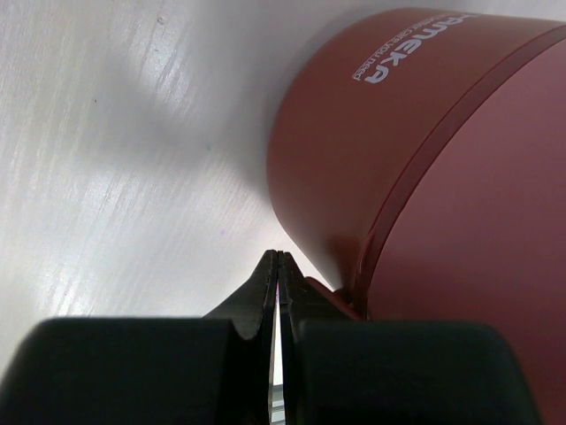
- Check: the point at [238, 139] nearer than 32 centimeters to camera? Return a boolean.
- True
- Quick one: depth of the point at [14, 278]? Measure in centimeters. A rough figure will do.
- 15 centimeters
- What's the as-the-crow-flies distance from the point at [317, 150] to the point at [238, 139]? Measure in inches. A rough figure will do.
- 2 inches
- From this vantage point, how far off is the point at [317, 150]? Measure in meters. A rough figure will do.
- 0.14 meters
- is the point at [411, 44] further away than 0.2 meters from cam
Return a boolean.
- False
